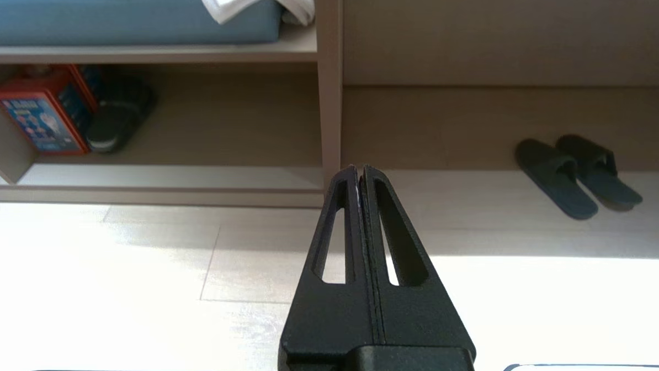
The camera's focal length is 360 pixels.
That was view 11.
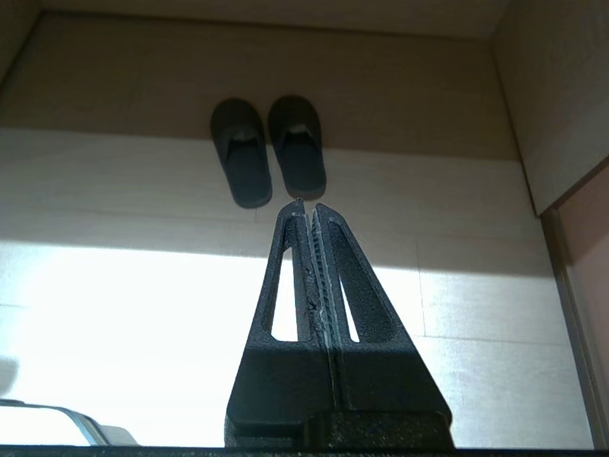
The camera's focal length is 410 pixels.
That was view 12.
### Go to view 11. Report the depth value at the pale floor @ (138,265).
835 mm

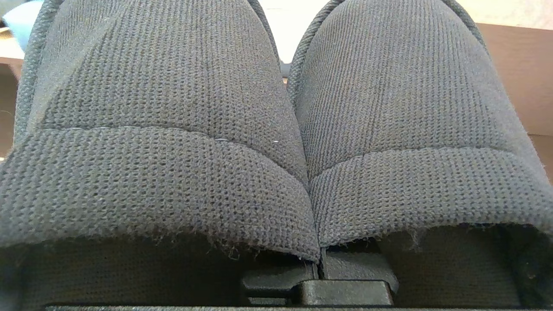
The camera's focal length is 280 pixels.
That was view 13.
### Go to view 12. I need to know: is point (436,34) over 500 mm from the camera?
yes

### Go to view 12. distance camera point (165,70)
945 mm

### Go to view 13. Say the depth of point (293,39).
585 mm

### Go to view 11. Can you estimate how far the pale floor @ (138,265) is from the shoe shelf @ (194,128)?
401 mm

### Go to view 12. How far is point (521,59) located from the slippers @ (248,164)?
644 mm

